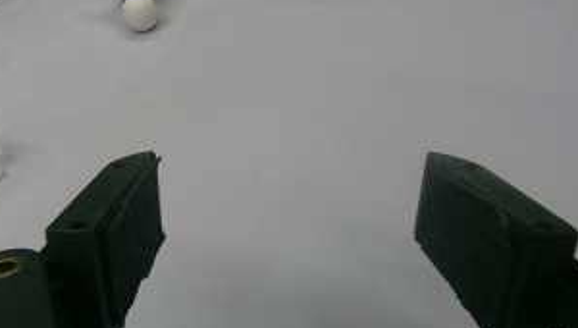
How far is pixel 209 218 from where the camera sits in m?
0.170

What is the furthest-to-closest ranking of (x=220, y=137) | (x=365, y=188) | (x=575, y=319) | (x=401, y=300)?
(x=220, y=137) → (x=365, y=188) → (x=401, y=300) → (x=575, y=319)

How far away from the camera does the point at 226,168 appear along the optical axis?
191 mm

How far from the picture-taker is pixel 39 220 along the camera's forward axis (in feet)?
0.582

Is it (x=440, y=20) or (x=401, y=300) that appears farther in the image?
(x=440, y=20)

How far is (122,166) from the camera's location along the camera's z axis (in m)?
0.088

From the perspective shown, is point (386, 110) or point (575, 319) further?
point (386, 110)

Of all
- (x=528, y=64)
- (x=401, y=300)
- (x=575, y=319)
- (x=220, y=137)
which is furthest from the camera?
(x=528, y=64)

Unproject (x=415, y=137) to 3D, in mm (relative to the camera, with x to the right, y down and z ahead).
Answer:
(57, -12, 195)

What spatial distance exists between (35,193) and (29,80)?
122 mm

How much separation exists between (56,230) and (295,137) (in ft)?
0.478

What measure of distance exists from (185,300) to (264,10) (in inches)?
9.06

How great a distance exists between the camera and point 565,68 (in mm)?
225

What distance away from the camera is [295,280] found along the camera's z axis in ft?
0.482

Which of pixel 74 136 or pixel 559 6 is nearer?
pixel 74 136

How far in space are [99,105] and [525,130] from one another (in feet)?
0.729

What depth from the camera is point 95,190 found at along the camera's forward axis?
77 millimetres

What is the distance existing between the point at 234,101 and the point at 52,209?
0.106m

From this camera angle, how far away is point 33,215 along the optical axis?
18.0 cm

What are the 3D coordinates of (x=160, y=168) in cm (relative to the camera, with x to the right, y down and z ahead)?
(-6.1, 0.2, 19.5)

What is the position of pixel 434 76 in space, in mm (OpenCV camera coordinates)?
(76, -46, 229)

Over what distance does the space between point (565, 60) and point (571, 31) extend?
0.033 metres

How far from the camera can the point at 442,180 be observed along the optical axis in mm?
92
